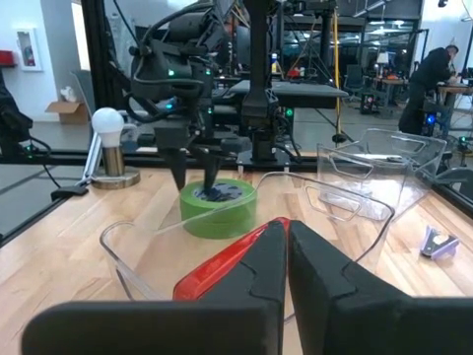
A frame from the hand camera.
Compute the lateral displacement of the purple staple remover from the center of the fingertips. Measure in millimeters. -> 231 millimeters right.
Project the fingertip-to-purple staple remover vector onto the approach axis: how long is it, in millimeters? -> 278 millimeters.
